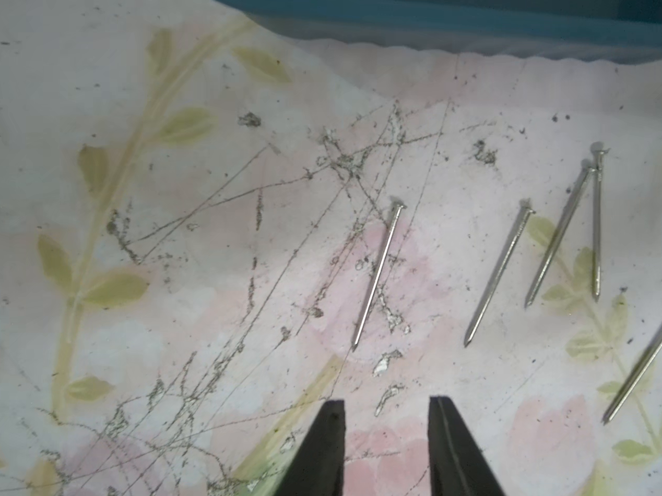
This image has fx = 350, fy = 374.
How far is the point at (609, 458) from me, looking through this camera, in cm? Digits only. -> 18.7
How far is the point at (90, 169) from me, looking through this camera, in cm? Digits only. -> 17.6
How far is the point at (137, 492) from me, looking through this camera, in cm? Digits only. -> 20.9
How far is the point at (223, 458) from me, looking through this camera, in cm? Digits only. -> 20.2
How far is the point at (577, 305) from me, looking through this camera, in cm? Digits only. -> 17.1
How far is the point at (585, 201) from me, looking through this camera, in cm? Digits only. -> 15.9
